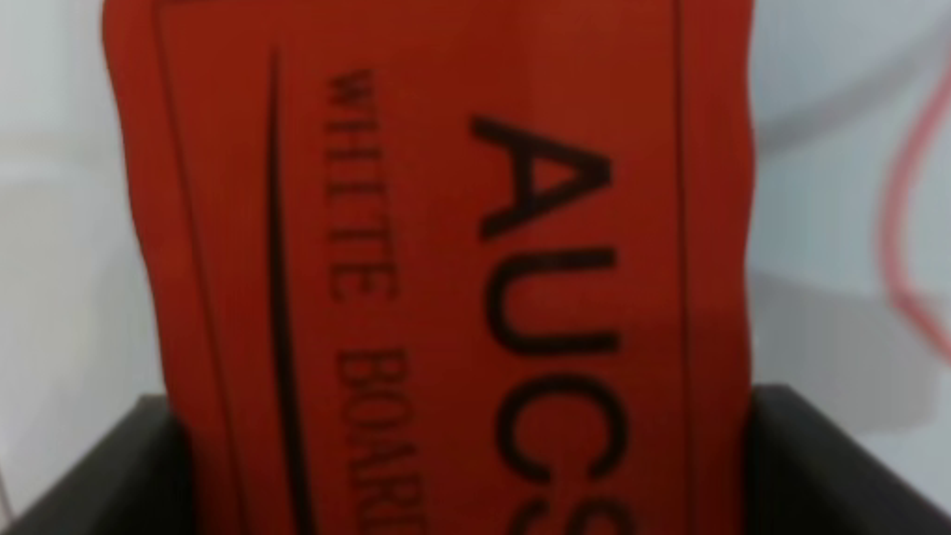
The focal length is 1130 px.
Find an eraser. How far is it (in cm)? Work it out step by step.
Position in the image: (450, 215)
Edges: (142, 243), (745, 236)
Apparent size = sqrt((745 - 142)^2 + (243 - 236)^2) = 603 px
Real size ≈ 5.4 cm
Depth = focal length * real size / apparent size = 1130 * 5.4 / 603 = 10.1 cm
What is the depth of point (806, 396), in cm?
18.0
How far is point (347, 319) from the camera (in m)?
0.105
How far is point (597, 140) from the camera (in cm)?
10.1
